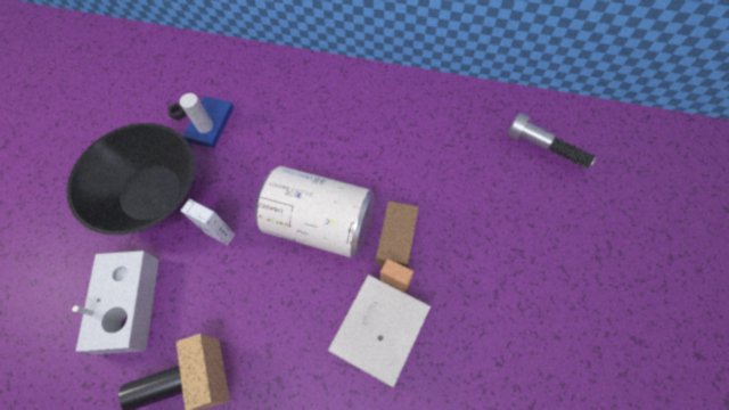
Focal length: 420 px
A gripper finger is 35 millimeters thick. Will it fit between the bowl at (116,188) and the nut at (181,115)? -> yes
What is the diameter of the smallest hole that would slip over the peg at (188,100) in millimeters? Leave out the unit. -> 20
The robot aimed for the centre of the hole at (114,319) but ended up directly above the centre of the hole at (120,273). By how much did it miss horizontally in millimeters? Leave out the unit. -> 47
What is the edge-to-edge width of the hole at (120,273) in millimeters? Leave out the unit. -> 16
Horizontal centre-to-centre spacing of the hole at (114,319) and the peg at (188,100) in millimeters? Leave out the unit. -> 245
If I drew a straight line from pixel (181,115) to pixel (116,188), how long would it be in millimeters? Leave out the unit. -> 121
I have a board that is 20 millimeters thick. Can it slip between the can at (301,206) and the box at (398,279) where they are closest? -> yes
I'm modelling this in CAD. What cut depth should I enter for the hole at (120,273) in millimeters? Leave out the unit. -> 7
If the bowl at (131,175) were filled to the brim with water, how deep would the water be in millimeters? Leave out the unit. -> 42
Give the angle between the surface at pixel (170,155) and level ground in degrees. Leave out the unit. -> 52
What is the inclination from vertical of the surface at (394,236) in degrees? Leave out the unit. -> 90
